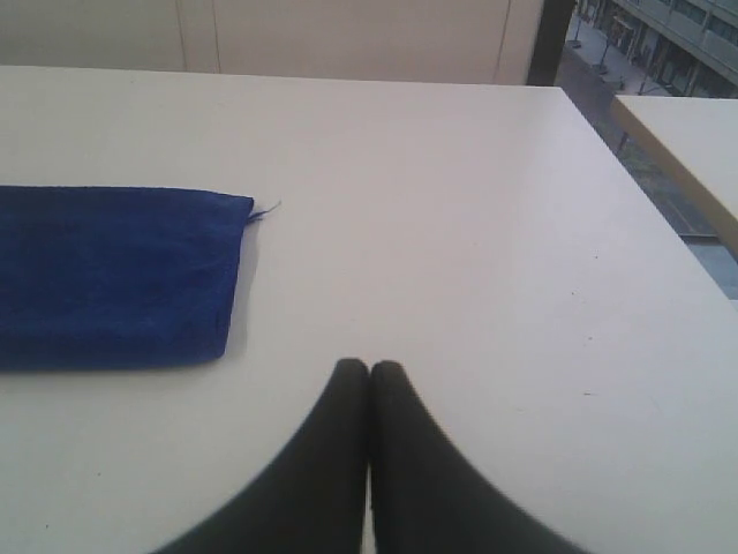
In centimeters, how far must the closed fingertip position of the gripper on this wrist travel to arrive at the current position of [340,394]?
2.3

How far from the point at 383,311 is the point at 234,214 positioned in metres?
0.15

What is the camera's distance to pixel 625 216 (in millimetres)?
484

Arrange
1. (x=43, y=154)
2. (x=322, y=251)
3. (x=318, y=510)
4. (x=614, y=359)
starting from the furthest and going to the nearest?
1. (x=43, y=154)
2. (x=322, y=251)
3. (x=614, y=359)
4. (x=318, y=510)

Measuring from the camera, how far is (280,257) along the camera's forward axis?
0.41 metres

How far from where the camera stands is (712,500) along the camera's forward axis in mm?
277

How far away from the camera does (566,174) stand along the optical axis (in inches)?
21.17

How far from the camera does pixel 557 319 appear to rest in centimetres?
37.5

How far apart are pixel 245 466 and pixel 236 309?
0.11 m

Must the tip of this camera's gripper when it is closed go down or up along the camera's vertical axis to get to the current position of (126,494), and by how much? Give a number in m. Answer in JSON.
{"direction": "down", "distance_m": 0.080}

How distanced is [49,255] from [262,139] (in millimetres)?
241

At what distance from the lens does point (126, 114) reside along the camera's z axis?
0.60 meters

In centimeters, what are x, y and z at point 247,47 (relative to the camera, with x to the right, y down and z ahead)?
(-18.7, -31.6, 88.5)

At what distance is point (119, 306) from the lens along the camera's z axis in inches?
13.79

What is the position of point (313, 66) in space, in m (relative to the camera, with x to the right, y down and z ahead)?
(-0.088, -0.299, 0.920)

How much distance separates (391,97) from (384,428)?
24.39 inches

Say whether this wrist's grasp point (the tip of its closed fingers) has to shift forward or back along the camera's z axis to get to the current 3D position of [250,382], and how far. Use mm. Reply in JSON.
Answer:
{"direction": "forward", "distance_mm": 201}

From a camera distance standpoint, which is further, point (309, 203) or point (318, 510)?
point (309, 203)

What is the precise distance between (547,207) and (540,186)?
0.04m

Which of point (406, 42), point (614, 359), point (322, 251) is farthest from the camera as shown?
point (406, 42)

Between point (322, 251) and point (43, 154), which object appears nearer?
point (322, 251)

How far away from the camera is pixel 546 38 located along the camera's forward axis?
94.5cm

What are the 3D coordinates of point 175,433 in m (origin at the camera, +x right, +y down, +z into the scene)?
(-0.098, 0.093, 0.293)

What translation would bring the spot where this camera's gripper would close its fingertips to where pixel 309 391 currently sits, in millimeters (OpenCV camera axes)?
(-32, 46, 198)

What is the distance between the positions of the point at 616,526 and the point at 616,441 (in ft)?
0.16

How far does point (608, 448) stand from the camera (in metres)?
0.30

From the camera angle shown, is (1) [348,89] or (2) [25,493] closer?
(2) [25,493]
